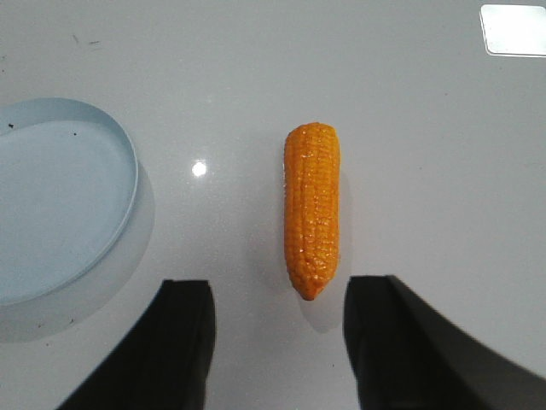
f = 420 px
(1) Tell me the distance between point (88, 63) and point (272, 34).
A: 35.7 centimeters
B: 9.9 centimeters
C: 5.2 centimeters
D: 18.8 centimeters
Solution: D
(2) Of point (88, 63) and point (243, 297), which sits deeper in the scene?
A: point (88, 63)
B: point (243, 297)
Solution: A
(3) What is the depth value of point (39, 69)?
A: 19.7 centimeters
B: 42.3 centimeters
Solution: B
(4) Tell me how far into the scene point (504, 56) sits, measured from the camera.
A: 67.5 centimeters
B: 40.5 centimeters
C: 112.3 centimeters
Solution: B
